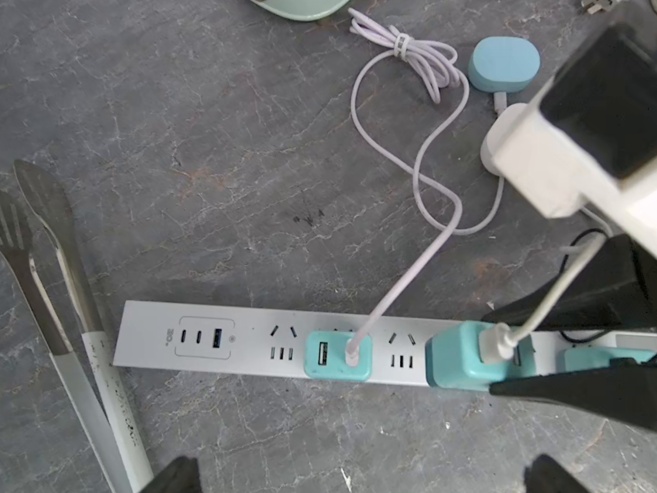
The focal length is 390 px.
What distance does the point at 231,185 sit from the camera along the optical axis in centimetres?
35.1

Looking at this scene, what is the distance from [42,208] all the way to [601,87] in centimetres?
37.9

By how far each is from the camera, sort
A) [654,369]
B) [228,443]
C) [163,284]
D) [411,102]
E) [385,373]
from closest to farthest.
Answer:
[654,369], [385,373], [228,443], [163,284], [411,102]

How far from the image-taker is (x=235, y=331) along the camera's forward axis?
286mm

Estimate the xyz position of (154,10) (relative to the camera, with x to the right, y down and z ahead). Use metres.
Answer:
(-0.172, -0.222, 0.409)

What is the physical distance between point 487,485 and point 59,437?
31.4 cm

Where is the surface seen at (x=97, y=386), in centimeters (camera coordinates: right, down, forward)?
(-17.0, 9.7, 30.8)

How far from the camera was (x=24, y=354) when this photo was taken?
329 millimetres

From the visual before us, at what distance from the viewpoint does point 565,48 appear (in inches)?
14.15

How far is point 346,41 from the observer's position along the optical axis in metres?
0.380

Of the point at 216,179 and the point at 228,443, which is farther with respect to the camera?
the point at 216,179

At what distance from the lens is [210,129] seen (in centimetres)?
36.7

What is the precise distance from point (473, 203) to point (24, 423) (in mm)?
386

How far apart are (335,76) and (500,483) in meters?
0.344

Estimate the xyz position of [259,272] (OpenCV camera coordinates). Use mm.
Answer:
(-55, 20, 328)

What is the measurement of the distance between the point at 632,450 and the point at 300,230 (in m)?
0.294

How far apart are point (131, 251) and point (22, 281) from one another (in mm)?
80

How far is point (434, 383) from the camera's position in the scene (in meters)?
0.215

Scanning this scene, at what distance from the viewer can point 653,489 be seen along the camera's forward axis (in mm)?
260

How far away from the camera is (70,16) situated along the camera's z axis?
0.415 meters

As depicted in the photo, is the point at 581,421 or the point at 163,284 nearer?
the point at 581,421

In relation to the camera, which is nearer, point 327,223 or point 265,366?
point 265,366

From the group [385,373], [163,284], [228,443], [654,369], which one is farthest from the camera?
[163,284]
